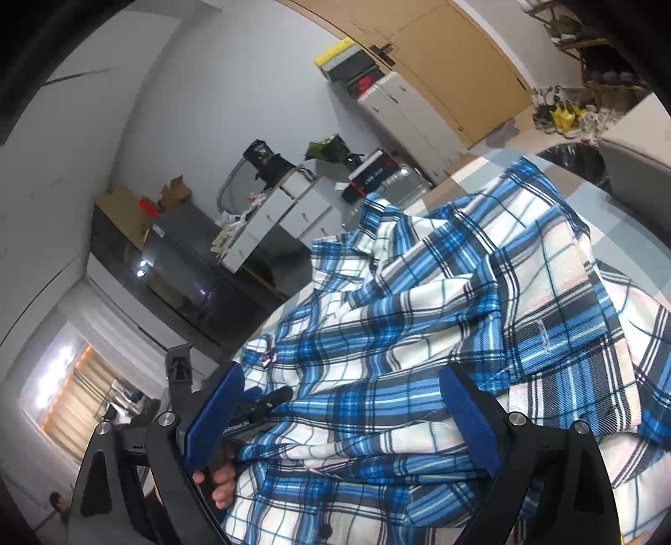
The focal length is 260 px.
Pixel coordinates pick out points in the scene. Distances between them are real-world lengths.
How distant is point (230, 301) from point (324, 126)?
1478mm

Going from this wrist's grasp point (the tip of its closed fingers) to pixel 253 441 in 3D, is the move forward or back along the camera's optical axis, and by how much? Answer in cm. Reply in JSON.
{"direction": "forward", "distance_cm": 7.0}

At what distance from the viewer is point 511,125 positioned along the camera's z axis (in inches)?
45.94

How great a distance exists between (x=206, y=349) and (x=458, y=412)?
2957mm

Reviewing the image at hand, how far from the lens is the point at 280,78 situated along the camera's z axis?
4.238 feet

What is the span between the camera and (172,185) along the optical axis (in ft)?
5.567

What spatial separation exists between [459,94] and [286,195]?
133.7 centimetres

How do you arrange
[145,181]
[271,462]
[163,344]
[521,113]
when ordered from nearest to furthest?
[271,462] → [521,113] → [145,181] → [163,344]

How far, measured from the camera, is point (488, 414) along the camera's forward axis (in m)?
0.068

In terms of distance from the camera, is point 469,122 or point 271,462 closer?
point 271,462

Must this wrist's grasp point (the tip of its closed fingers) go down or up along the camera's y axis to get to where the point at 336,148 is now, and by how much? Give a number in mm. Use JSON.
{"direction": "up", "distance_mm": 904}

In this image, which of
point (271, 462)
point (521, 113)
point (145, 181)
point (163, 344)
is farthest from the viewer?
point (163, 344)

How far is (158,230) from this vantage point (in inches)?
62.13

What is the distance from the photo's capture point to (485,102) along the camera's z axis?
1210 millimetres

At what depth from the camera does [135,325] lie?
236.8 cm

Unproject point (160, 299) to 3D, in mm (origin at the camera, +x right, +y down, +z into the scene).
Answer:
(-1815, 94, 2147)

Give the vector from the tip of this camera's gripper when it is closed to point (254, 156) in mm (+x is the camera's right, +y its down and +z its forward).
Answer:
(-520, -824, 1197)

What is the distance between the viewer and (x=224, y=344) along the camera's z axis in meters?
2.406

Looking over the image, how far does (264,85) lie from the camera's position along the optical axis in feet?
4.349

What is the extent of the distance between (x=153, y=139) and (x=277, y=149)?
123.4 cm

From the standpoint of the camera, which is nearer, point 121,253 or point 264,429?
point 264,429

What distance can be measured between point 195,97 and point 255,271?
60.03 inches

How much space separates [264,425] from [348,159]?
158.8 cm

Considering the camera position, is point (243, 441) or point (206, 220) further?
point (206, 220)

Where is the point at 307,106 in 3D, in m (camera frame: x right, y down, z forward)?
(-0.236, -1.224, 1.415)

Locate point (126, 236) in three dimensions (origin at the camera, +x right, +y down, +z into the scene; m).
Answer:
(-1.898, -0.471, 1.673)

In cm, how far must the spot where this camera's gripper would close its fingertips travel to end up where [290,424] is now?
11.7
